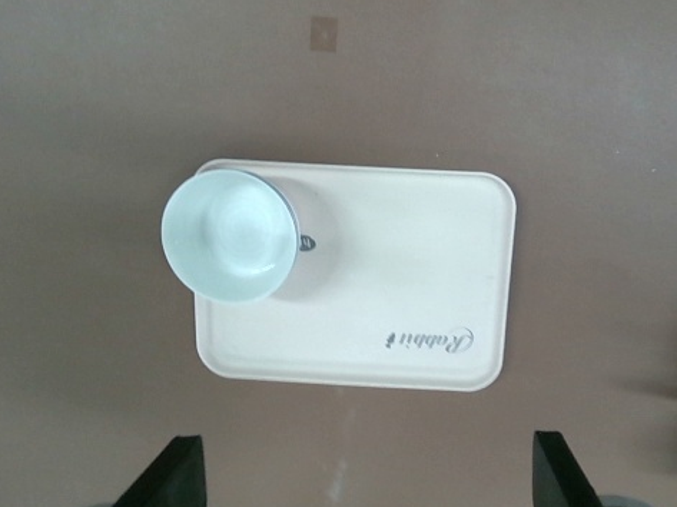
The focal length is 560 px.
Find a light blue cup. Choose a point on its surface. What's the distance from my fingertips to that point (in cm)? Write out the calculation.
Where the fingertips would meet: at (371, 443), depth ≈ 16.4 cm
Light blue cup: at (228, 227), depth ≈ 52.0 cm
Forward = object depth − fingertip depth = 52.0 − 16.4 = 35.6 cm
Right of the fingertips ≈ -15.7 cm
Down from the fingertips ≈ -6.9 cm
Distance = √(forward² + right² + down²) = √(35.6² + (-15.7)² + (-6.9)²) = 39.5 cm
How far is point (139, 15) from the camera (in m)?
0.498
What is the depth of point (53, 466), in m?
0.605
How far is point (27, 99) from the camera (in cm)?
51.9
